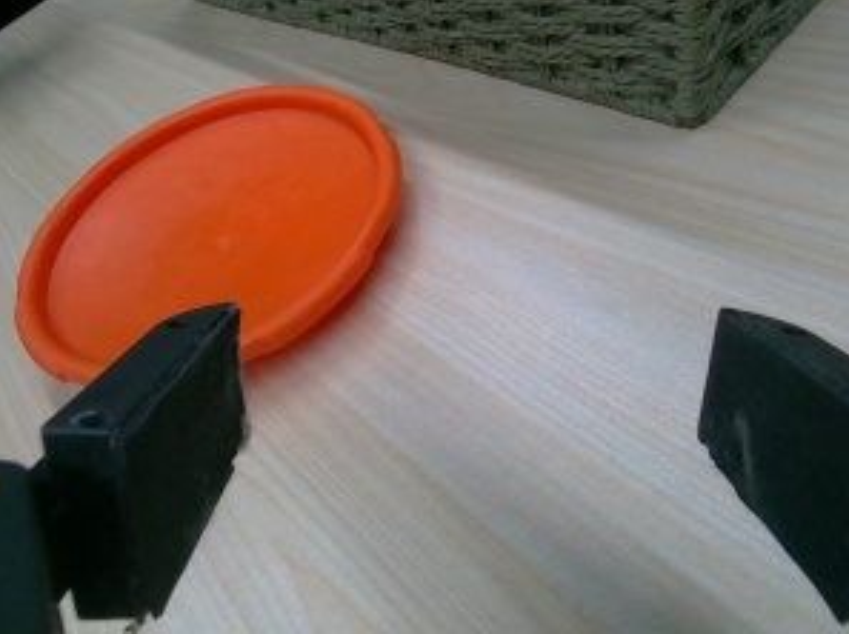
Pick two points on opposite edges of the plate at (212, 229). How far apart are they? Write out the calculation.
Real size ≈ 15.5 cm
Opposite edges: (18, 327), (398, 154)
Size in the image = √((398 - 18)² + (327 - 154)²) = 418 px
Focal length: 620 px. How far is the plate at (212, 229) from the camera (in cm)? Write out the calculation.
Distance = focal length × real size / size in the image = 620 × 15.5 / 418 = 23.0 cm
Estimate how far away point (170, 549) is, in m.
0.072
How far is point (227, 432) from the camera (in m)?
0.088
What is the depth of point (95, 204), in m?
0.287
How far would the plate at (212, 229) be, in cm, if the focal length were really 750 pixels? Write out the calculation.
Distance = focal length × real size / size in the image = 750 × 15.5 / 418 = 27.8 cm
